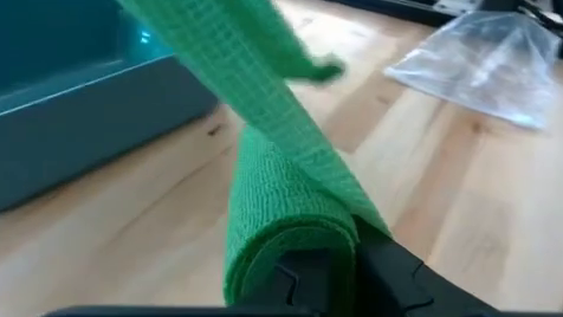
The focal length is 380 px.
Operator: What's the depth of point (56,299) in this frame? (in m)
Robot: Approximately 0.222 meters.
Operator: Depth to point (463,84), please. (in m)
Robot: Approximately 0.410 meters.
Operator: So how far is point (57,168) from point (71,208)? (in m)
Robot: Approximately 0.030 meters.
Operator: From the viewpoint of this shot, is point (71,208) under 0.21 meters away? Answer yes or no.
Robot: No.
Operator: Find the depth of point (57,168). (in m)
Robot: Approximately 0.276 meters.
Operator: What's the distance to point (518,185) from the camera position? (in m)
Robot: Approximately 0.298 meters.
